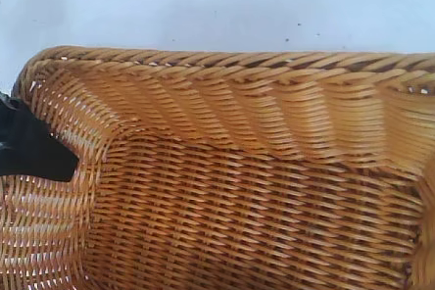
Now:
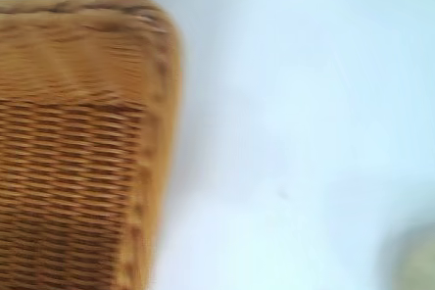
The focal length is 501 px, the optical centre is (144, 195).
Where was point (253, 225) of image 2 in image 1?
out of view
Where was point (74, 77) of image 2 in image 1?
[340, 137]
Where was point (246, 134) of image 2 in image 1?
out of view
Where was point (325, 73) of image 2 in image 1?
out of view
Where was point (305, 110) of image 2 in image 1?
out of view
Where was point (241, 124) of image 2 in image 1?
out of view
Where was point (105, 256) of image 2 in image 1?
out of view
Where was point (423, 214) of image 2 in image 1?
out of view
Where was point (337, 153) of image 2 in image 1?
out of view
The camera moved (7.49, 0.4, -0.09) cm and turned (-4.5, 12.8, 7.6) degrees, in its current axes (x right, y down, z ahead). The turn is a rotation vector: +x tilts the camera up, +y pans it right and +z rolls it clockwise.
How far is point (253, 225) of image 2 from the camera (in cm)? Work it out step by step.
In image 1: out of view, so can't triangulate
Depth by eye ~ 26.8 cm
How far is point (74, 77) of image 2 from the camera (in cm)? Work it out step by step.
In image 1: (340, 137)
Lens distortion: small
With the camera's turn undone = (340, 137) rotated by (4.5, -12.8, -7.6) degrees = (210, 84)
Disparity in x = 210 - 74 = 136 px
Pixels from centre = 210 - 144 = 66 px
Depth = (focal length * move right - pixels from centre * move ahead) / disparity = (501 * 7.49 - 66 * (-0.09)) / 136 = (3752.49 - (-5.94)) / 136 = 3758.43 / 136 = 27.6 cm
